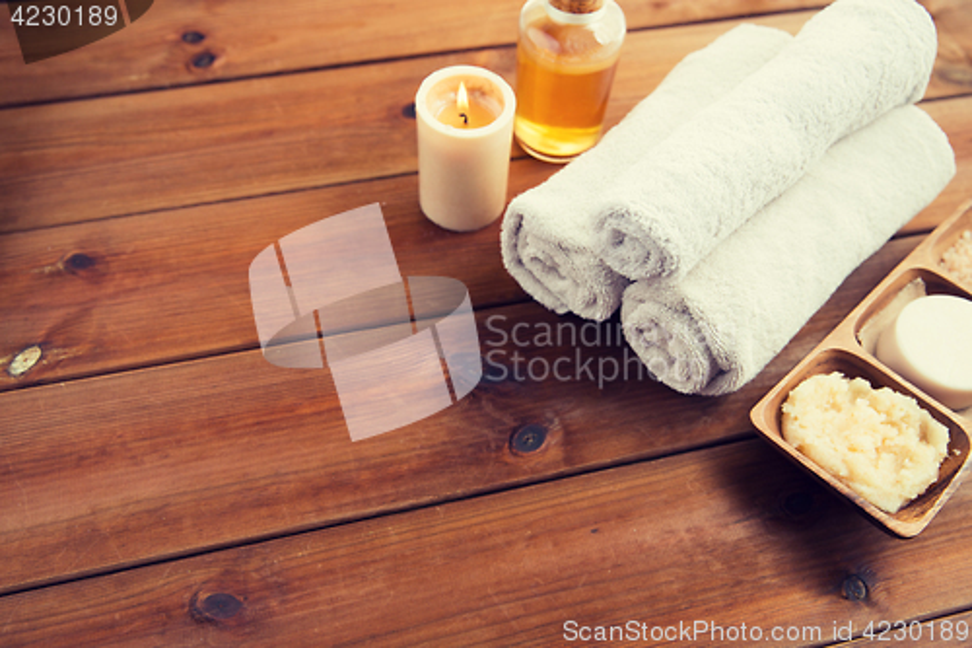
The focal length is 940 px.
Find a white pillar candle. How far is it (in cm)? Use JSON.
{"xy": [463, 146], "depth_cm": 62.1}
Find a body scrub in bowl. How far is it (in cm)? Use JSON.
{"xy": [866, 436], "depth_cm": 55.5}
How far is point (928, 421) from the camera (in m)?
0.564
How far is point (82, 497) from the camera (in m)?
0.585
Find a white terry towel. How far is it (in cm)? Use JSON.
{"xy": [786, 257], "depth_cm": 59.3}
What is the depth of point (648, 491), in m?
0.603
